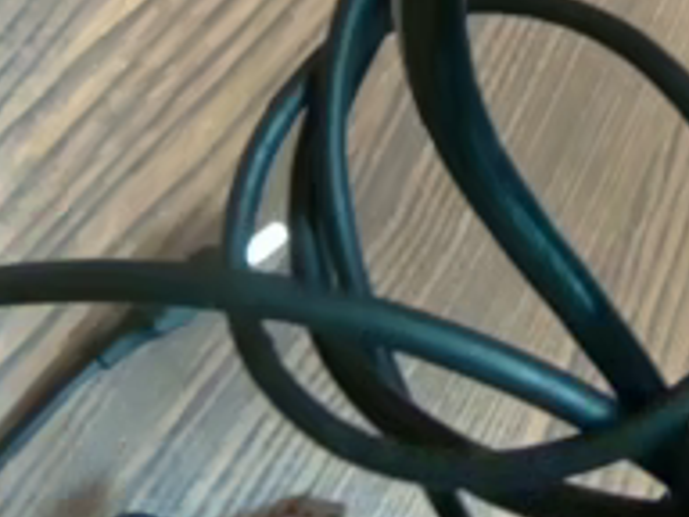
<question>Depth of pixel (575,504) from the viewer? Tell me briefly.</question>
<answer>The camera is 12.4 centimeters from pixel (575,504).</answer>
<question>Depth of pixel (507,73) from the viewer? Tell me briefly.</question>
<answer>The camera is 35.2 centimeters from pixel (507,73).</answer>
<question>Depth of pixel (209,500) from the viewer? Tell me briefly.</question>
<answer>The camera is 28.4 centimeters from pixel (209,500).</answer>
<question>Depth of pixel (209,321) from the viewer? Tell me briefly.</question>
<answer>The camera is 28.9 centimeters from pixel (209,321).</answer>
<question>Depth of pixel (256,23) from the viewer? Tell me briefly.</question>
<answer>The camera is 30.6 centimeters from pixel (256,23).</answer>
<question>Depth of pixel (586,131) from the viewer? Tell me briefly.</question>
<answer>The camera is 36.7 centimeters from pixel (586,131).</answer>
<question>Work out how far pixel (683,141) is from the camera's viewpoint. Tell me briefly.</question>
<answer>39.2 centimeters or so.</answer>
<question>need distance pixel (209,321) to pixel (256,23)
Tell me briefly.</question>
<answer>Roughly 7.8 centimeters in a straight line.</answer>
